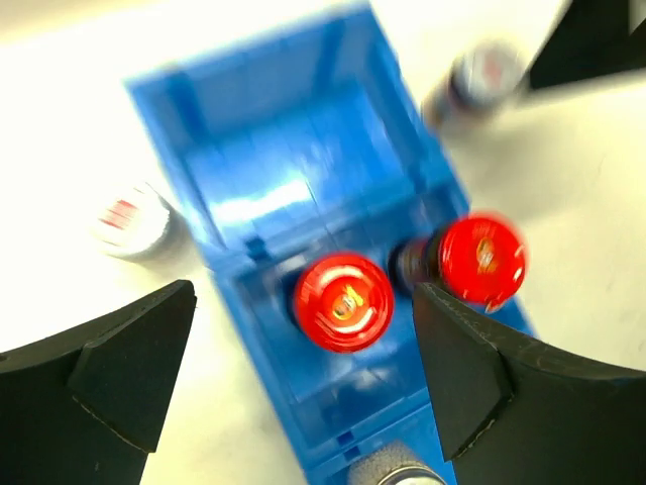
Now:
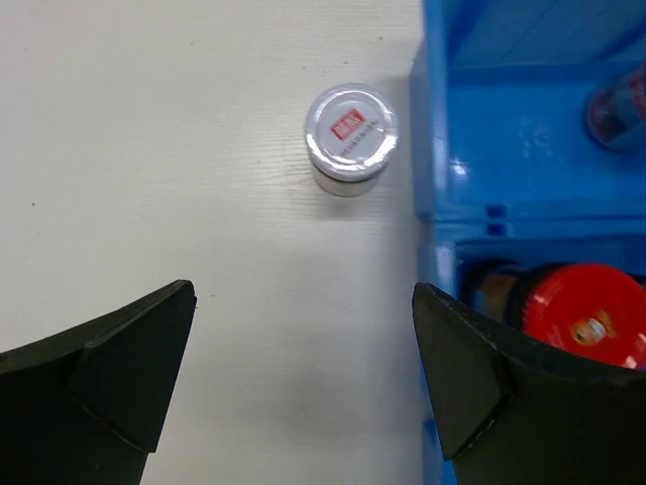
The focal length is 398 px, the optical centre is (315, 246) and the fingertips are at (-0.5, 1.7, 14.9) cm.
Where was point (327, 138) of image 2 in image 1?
[110, 231]
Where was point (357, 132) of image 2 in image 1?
[133, 218]
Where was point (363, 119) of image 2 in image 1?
[133, 206]
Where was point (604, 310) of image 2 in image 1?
[349, 286]
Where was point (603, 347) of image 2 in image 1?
[356, 314]
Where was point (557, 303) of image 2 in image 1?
[314, 295]
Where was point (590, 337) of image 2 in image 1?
[347, 311]
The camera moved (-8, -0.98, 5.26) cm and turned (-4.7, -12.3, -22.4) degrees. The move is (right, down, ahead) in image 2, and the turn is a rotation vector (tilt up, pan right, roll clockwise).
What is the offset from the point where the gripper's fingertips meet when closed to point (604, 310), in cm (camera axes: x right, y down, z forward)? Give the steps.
Match in image 1: (349, 286)
Lens distortion: small
With the camera's turn undone = (349, 286) rotated by (4.7, 12.3, 22.4) degrees = (423, 282)
Disparity in x = 423 - 604 = -181 px
Pixels from centre = 423 - 315 = 108 px
Depth = (focal length * move right - pixels from centre * move ahead) / disparity = (398 * (-8) - 108 * 5.26) / (-181) = (-3184 - 568.08) / (-181) = -3752.08 / (-181) = 20.7 cm
Right of the camera: about 15.3 cm
Down from the camera: about 3.4 cm
From the fingertips = (right, down, depth) - fingertips = (15.3, 3.4, 20.7) - (-0.5, 1.7, 14.9) = (15.8, 1.7, 5.8) cm
Between the fingers? no
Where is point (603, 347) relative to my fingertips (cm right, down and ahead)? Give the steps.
Match in image 1: (356, 314)
Lens distortion: small
With the camera's turn undone = (356, 314) rotated by (4.7, 12.3, 22.4) degrees = (418, 311)
Disparity in x = 418 - 603 = -185 px
Pixels from centre = 418 - 315 = 103 px
Depth = (focal length * move right - pixels from centre * move ahead) / disparity = (398 * (-8) - 103 * 5.26) / (-185) = (-3184 - 541.78) / (-185) = -3725.78 / (-185) = 20.1 cm
Right of the camera: about 14.8 cm
Down from the camera: about 5.2 cm
From the fingertips = (right, down, depth) - fingertips = (14.8, 5.2, 20.1) - (-0.5, 1.7, 14.9) = (15.3, 3.5, 5.2) cm
Between the fingers? no
